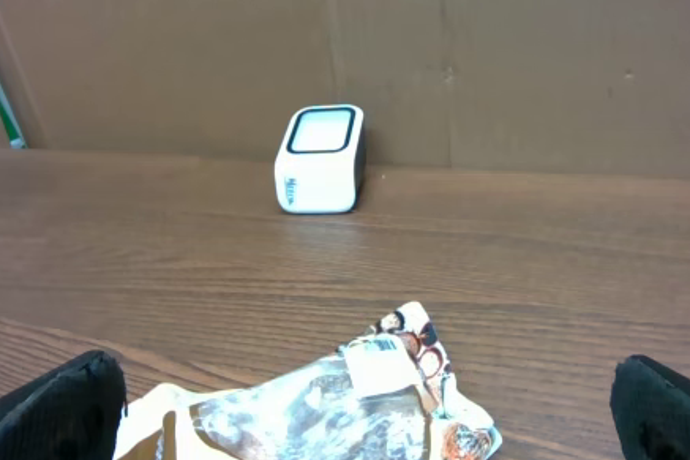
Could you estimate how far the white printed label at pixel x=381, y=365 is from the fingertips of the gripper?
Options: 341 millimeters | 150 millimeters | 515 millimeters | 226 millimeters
226 millimeters

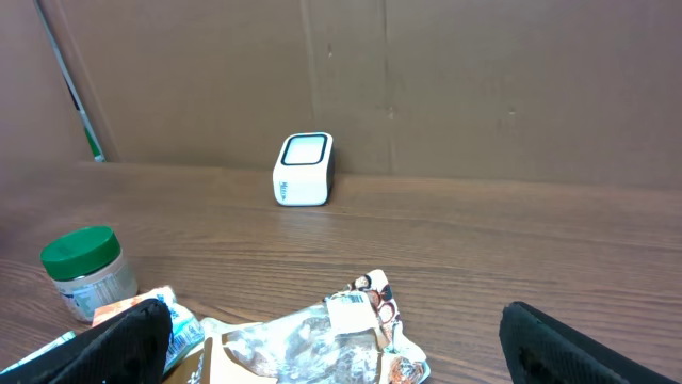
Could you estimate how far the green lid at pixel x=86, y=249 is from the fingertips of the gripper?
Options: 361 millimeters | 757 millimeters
361 millimeters

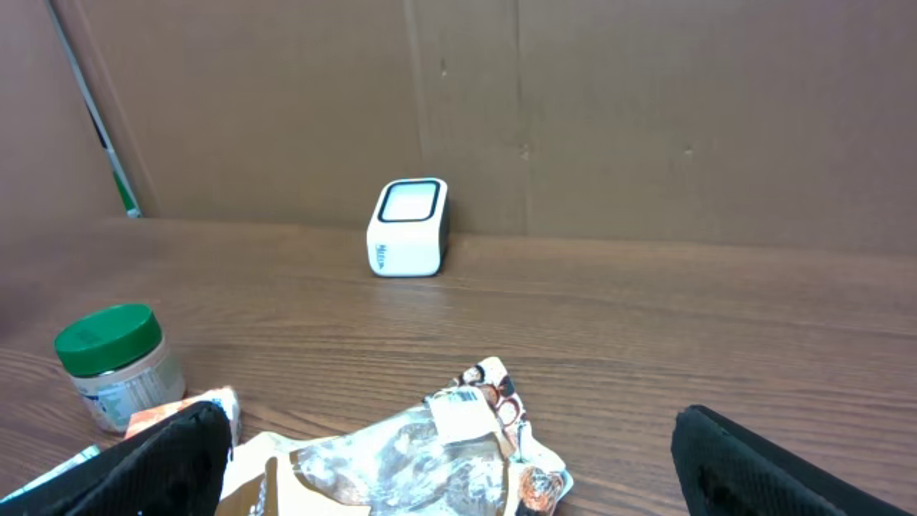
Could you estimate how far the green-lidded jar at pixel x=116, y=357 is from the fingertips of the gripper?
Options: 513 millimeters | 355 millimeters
355 millimeters

